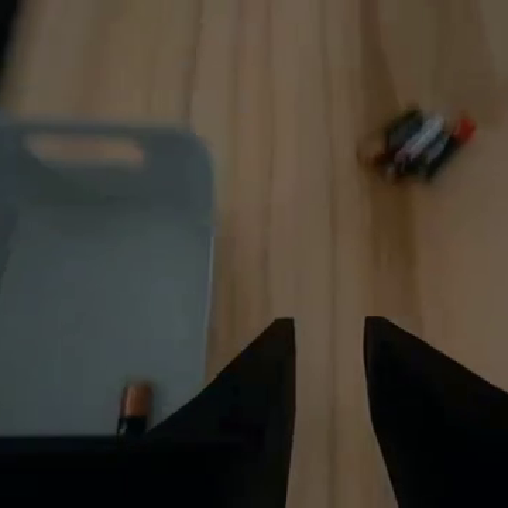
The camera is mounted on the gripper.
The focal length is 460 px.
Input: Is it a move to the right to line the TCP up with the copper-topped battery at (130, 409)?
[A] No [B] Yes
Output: [A] No
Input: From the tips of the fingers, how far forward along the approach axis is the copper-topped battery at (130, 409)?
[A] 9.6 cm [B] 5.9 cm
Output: [A] 9.6 cm
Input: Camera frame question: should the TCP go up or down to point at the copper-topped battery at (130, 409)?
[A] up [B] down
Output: [B] down
